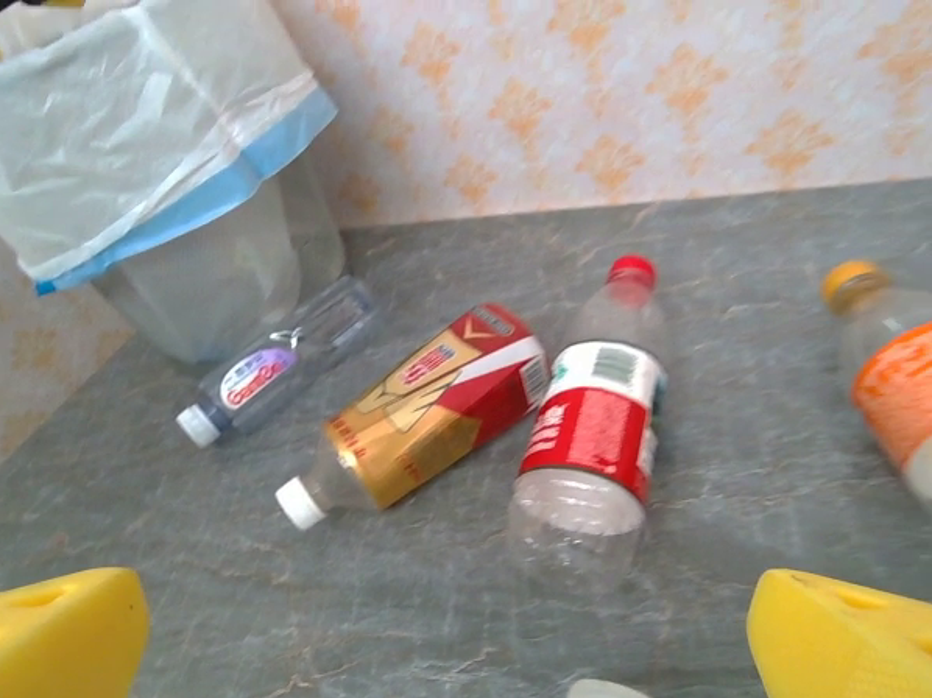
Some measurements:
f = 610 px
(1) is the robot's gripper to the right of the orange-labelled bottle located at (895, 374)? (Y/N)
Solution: N
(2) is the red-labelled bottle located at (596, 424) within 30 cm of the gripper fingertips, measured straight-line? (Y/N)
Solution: Y
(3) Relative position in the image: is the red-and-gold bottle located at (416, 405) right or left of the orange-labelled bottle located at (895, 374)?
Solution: left
